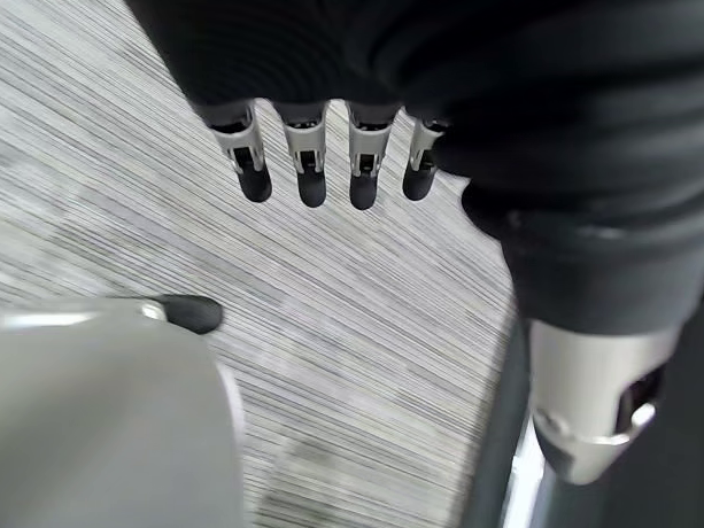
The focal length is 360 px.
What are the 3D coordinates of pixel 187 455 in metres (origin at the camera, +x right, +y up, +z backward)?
(-0.106, -0.124, -0.230)

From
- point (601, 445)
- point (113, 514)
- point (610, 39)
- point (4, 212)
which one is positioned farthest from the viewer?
point (4, 212)

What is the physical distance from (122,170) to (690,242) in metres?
0.669

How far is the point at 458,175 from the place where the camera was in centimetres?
7.0

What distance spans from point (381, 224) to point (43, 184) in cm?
55.6

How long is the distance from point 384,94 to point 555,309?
0.059 metres

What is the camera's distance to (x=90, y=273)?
21.08 inches

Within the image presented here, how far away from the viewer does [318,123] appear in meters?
0.142

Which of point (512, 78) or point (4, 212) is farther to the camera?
point (4, 212)

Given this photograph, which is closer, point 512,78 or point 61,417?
point 512,78

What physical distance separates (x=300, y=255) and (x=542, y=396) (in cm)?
62.3

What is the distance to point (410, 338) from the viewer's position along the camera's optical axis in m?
0.770

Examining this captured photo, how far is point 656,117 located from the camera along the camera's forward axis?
0.046 m

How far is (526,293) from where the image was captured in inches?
2.53

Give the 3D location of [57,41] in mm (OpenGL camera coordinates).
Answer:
(-432, 326, -553)

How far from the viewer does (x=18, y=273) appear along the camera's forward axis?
0.501m

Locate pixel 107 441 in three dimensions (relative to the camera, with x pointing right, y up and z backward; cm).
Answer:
(-13.8, -10.0, -20.2)

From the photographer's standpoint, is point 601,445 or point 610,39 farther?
point 601,445

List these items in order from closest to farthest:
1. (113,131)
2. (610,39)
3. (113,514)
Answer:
(610,39) → (113,514) → (113,131)

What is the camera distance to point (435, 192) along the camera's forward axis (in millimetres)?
844

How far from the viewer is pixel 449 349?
2.675 ft

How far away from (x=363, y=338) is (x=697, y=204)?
0.689 metres

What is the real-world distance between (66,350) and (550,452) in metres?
0.283
